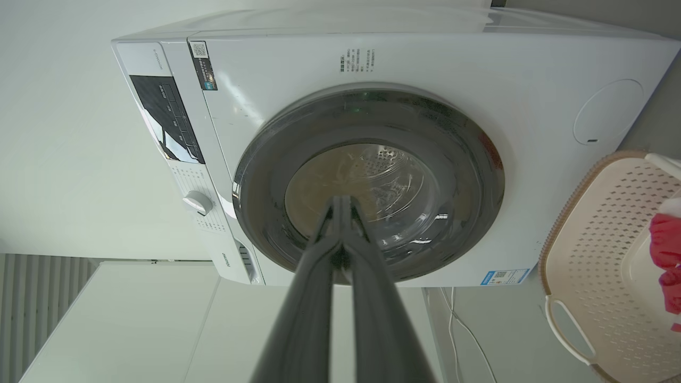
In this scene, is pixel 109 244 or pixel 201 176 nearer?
pixel 201 176

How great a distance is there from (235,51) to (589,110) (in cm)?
54.1

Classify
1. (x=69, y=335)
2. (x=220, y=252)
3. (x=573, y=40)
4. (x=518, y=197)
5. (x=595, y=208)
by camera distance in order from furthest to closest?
(x=69, y=335) > (x=220, y=252) > (x=518, y=197) > (x=595, y=208) > (x=573, y=40)

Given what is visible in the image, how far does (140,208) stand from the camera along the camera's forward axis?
135.6 centimetres

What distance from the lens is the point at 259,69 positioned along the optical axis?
1.198ft

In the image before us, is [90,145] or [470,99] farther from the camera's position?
[90,145]

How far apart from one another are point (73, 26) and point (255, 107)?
3.132 feet

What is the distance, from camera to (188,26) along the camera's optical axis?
0.443 meters

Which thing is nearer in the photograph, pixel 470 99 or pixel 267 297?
pixel 470 99

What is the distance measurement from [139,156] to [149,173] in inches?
3.57

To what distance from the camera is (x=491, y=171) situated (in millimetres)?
418

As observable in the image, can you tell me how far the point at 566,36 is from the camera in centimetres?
33.8

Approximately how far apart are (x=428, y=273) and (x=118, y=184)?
56.83 inches

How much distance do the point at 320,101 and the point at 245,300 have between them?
136.7 centimetres

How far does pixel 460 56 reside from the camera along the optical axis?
353mm

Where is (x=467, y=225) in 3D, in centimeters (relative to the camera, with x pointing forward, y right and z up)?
(51.2, 25.3, -7.1)

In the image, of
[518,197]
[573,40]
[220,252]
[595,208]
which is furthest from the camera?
[220,252]

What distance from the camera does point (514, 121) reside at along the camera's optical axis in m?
0.412

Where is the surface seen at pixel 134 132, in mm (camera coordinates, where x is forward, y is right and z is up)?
(1078, -841, 236)

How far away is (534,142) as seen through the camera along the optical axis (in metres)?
0.436

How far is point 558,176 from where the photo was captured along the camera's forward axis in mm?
481

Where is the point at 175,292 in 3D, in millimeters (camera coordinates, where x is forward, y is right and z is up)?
(1464, -906, -579)

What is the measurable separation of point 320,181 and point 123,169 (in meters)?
1.163
